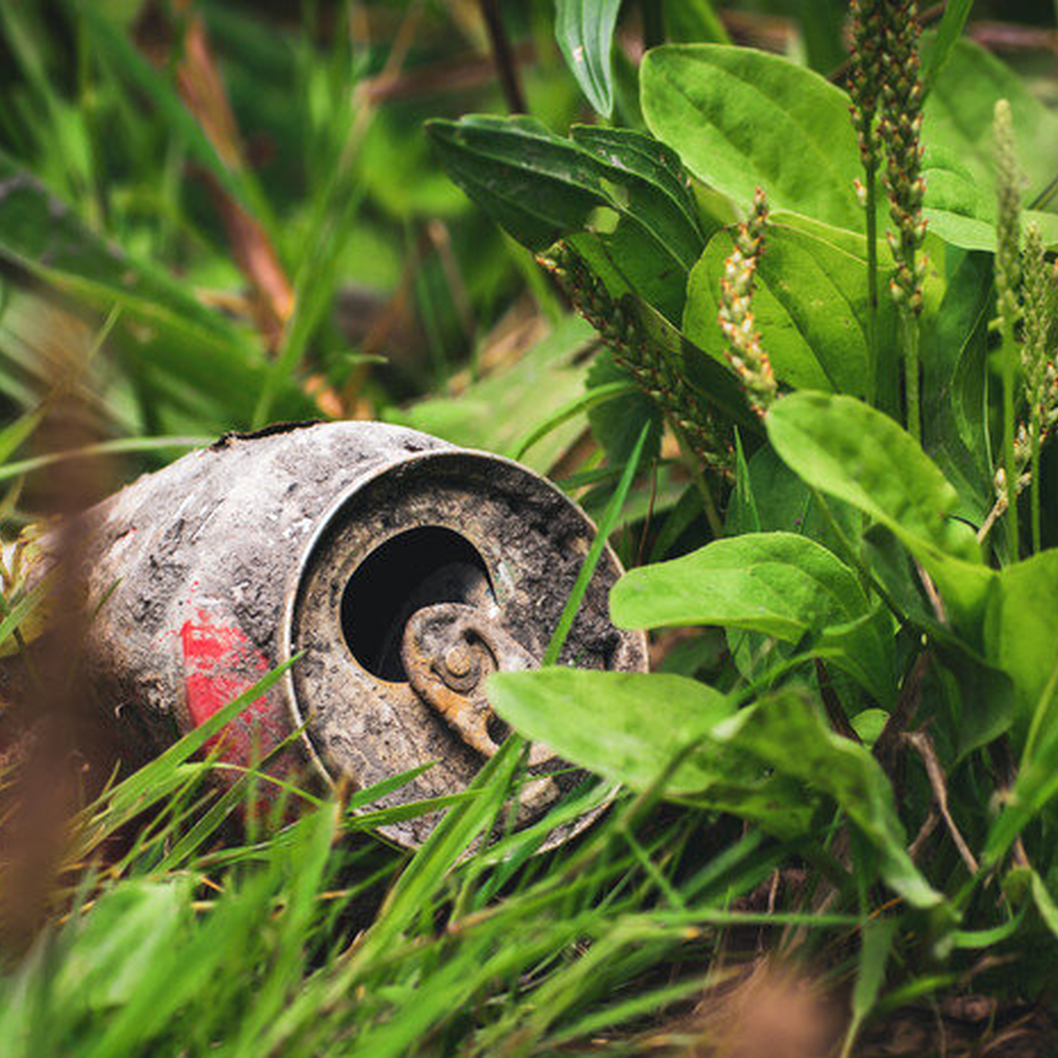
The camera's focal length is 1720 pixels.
**Question:** What's the grasp width for the metal rim located at (321, 538)?
**Answer:** 2.1 inches

**Question:** What's the grasp width for the rusty metal cap located at (440, 626)?
**Answer:** 2.1 inches

**Question:** How long would a straight line from the rusty metal cap located at (440, 626) to the rusted metal canister located at (333, 601) be?
**Answer:** 0.6 inches

**Question:** How far into the scene is the metal rim located at (321, 538), counting from the camera?
**Answer:** 9.0 inches

